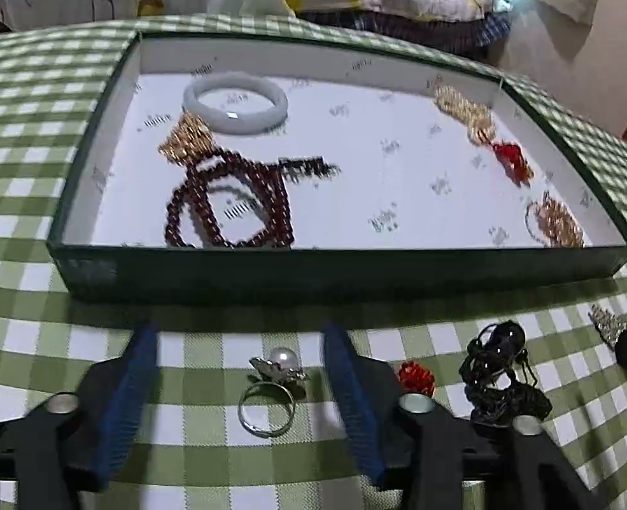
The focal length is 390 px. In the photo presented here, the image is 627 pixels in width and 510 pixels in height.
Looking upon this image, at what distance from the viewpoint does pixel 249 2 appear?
420mm

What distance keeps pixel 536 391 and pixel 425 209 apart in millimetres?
117

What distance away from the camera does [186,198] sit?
7.02 inches

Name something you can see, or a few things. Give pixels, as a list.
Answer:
- silver pearl ring (274,390)
- pale jade bangle (235,105)

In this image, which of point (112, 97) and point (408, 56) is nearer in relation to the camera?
point (112, 97)

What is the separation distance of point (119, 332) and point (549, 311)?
213 millimetres

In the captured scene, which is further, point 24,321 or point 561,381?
point 561,381

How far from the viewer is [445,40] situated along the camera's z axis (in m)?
0.97

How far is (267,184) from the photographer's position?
0.622ft

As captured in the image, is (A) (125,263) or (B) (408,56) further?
(B) (408,56)

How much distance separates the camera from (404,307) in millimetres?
170

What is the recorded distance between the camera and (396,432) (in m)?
0.08

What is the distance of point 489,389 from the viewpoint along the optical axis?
14.5cm

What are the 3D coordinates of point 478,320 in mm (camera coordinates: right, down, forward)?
(80, 32, 175)

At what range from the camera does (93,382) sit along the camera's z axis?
77mm

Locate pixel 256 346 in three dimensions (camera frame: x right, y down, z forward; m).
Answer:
(-0.021, 0.034, 0.143)

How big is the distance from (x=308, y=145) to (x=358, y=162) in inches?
1.26

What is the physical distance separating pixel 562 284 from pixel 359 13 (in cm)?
55.4
